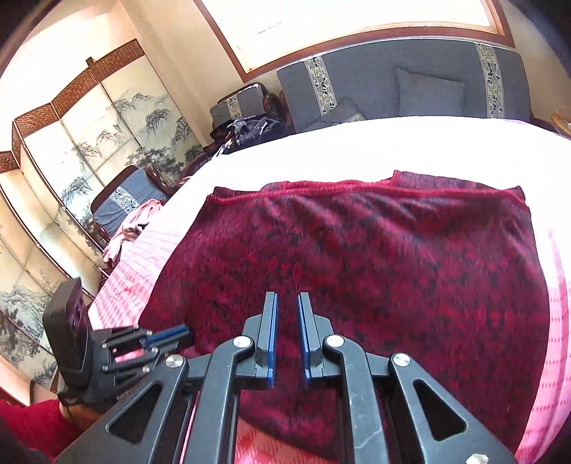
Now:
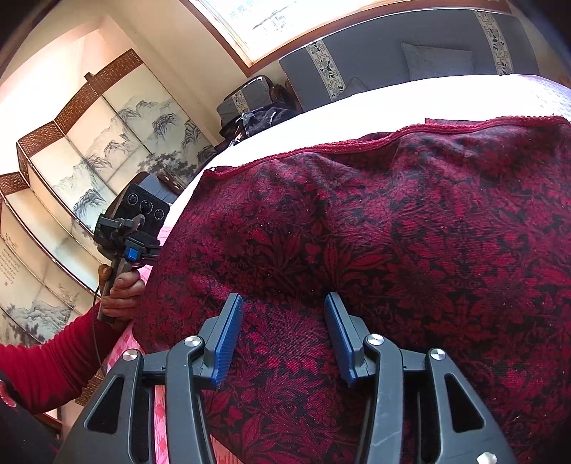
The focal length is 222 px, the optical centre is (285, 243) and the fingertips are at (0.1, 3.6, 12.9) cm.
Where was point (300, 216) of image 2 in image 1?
[280, 245]
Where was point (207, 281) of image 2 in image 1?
[213, 289]
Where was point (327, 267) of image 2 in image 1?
[293, 280]
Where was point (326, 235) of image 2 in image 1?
[296, 258]
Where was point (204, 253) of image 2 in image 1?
[210, 267]
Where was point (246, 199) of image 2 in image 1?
[244, 229]
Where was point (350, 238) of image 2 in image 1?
[313, 262]
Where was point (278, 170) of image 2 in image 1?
[268, 207]
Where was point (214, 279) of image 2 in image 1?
[217, 288]
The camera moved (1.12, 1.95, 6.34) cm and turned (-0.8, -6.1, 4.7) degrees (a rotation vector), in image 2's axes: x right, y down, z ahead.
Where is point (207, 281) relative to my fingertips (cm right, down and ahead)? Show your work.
Same point in image 1: (213, 289)
Lens distortion: small
Without the rotation = (213, 289) rotated by (0.8, 6.1, -4.7) degrees = (242, 289)
Disparity in x = 242 - 207 = 35 px
Pixels from centre = 242 - 285 = -43 px
Depth = (focal length * move right - pixels from centre * move ahead) / disparity = (222 * 1.12 - (-43) * 6.34) / 35 = (248.64 - (-272.62)) / 35 = 521.26 / 35 = 14.9 cm
Right of the camera ~ -5.5 cm
Down from the camera ~ 2.7 cm
Offset = (right, down, depth) - fingertips = (-5.5, 2.7, 14.9) - (0.1, 3.6, 12.9) = (-5.6, -0.9, 2.0) cm
Between the fingers? no
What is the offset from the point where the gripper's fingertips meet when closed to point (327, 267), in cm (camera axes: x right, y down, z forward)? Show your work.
Same point in image 1: (293, 280)
Lens distortion: small
Without the rotation = (293, 280) rotated by (0.8, 6.1, -4.7) degrees = (320, 275)
Disparity in y = 275 - 267 = 8 px, too small to triangulate
Estimated depth ~ 11.8 cm
Right of the camera = (x - centre x) * depth / focal length = (327 - 285) * 11.8 / 222 = 2.2 cm
Down from the camera = (y - centre y) * depth / focal length = (267 - 243) * 11.8 / 222 = 1.3 cm
Offset = (right, down, depth) - fingertips = (2.2, 1.3, 11.8) - (0.1, 3.6, 12.9) = (2.1, -2.3, -1.1) cm
Between the fingers? no
